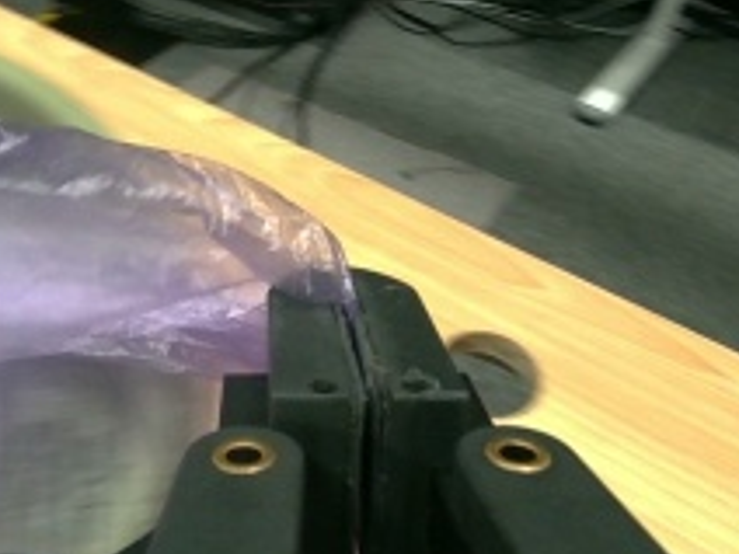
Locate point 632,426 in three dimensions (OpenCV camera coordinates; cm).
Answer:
(11.6, 6.7, 35.8)

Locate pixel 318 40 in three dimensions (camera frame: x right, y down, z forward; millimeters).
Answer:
(-120, -547, 1743)

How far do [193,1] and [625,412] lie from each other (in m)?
1.563

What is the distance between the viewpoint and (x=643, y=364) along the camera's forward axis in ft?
1.259

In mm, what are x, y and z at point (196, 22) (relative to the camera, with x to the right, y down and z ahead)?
(-388, -572, 1661)

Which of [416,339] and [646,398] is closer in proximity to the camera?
[416,339]

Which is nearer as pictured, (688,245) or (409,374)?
(409,374)

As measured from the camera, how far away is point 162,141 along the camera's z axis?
0.460m

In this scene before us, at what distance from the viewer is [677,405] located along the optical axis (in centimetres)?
36.9

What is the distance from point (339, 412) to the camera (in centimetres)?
7.8

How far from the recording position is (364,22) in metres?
1.810

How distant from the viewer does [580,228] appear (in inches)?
55.29

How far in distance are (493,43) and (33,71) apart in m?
1.449

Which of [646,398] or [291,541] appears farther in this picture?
[646,398]

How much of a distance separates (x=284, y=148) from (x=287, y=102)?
1154 mm

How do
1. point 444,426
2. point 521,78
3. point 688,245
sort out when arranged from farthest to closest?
point 521,78
point 688,245
point 444,426

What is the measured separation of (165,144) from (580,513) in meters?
0.431

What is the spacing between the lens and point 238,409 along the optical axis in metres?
0.085

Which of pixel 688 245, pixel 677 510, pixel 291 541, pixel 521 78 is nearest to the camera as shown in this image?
pixel 291 541

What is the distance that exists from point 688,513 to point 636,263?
108.2 centimetres

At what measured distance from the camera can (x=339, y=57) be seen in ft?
5.577

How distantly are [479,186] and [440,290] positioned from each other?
1.084 m

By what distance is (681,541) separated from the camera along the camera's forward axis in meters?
0.323
